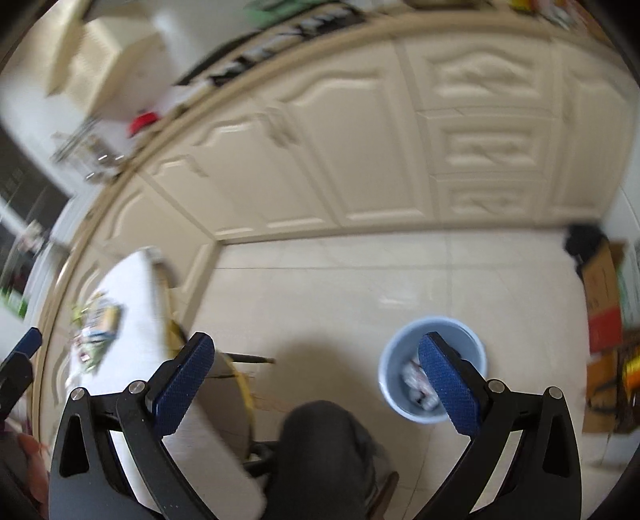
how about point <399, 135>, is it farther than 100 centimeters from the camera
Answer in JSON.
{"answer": false}
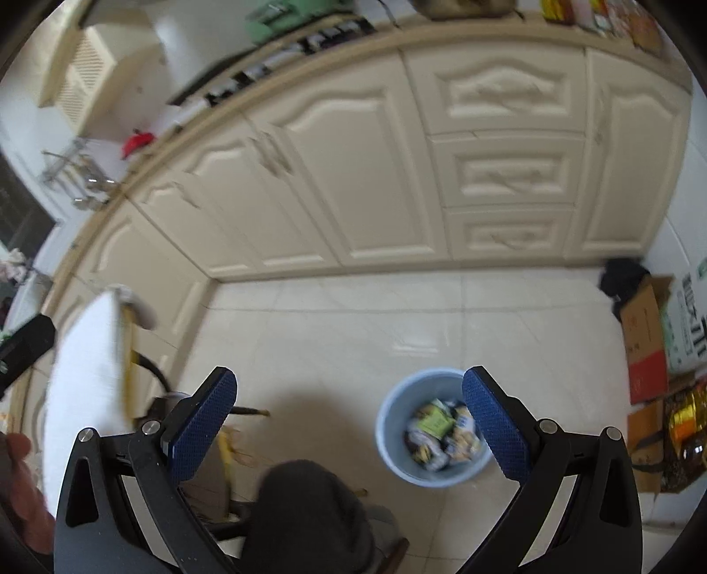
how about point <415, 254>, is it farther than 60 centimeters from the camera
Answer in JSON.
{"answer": true}
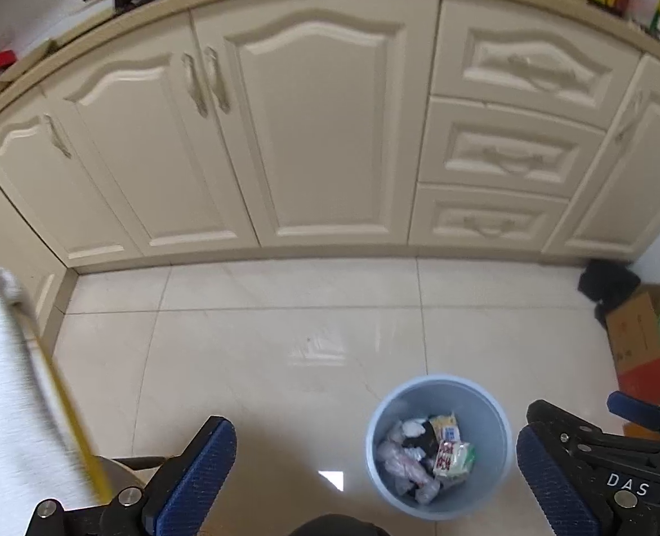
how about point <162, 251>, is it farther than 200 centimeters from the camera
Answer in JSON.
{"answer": false}
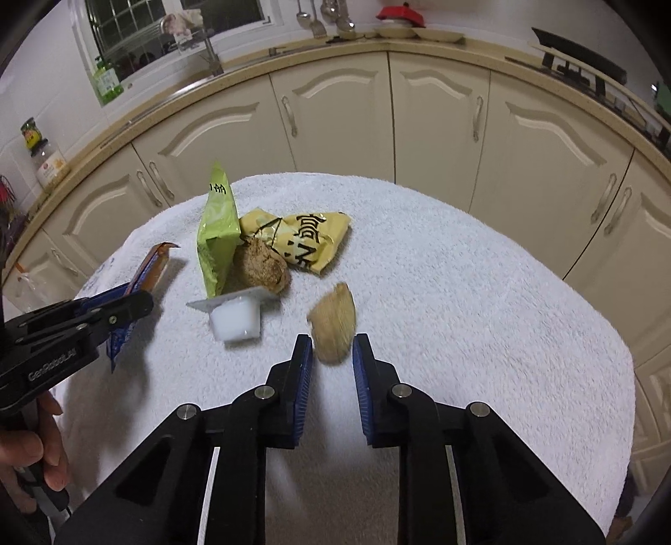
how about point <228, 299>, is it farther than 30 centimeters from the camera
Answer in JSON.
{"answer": false}
